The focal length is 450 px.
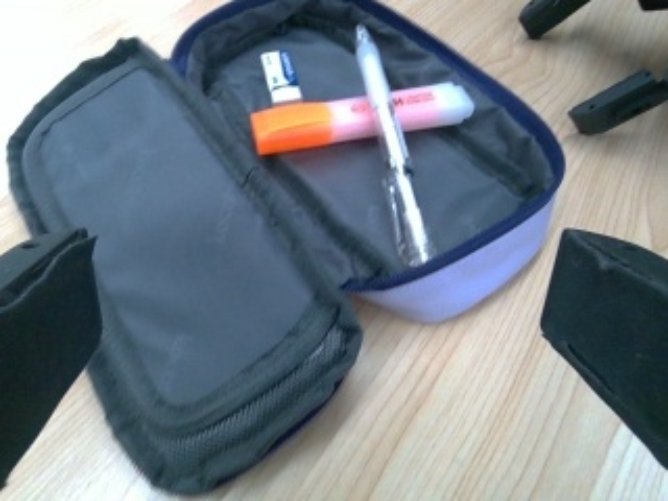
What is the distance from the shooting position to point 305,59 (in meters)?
0.288

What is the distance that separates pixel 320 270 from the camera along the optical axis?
0.183 metres

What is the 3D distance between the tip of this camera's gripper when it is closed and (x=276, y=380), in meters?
0.075

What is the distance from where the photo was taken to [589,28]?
343 mm

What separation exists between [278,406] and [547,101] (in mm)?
254

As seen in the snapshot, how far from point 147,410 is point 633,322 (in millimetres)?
159

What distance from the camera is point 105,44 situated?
30.7 centimetres

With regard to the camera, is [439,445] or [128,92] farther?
[128,92]

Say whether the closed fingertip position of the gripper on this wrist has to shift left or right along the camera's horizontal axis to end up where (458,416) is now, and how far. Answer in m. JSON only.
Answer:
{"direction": "right", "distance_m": 0.051}

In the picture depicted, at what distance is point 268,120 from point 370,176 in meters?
0.062

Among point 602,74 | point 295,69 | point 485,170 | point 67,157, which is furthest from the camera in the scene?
point 602,74

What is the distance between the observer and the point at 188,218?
199mm

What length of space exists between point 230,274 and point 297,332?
3.9 cm

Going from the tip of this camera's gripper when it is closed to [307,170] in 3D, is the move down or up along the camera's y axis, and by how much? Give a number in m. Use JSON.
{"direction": "up", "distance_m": 0.046}

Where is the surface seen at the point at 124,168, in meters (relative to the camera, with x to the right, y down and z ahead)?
(-0.102, -0.040, 0.212)

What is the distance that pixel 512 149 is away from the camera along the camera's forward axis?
0.247 metres

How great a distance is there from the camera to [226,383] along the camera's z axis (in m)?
0.168

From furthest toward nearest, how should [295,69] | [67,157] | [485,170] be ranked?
[295,69] → [485,170] → [67,157]

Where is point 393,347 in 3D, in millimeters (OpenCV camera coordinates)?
(26, 43, 204)

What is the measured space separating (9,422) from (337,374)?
118 millimetres

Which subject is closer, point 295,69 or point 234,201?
point 234,201

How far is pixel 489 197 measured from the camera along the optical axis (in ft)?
0.783

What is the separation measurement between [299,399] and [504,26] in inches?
12.20

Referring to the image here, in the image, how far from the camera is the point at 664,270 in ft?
0.241

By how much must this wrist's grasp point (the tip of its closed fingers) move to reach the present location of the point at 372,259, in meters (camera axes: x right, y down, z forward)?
(0.018, 0.002, 0.104)

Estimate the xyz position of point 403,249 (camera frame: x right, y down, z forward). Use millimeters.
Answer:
(32, 0, 217)

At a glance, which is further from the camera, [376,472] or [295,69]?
[295,69]
